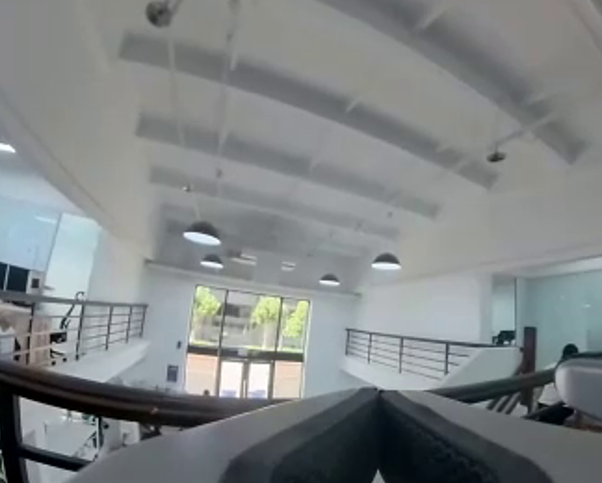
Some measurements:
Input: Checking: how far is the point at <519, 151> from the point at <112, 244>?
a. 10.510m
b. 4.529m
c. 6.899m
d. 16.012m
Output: c
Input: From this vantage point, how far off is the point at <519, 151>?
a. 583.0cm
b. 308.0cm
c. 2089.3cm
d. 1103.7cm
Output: b
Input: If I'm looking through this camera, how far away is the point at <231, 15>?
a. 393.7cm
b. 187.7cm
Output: b
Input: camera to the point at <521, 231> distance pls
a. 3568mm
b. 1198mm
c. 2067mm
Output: a
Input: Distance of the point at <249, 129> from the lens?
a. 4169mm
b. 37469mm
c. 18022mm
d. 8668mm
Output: a
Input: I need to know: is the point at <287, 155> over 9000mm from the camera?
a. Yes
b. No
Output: b
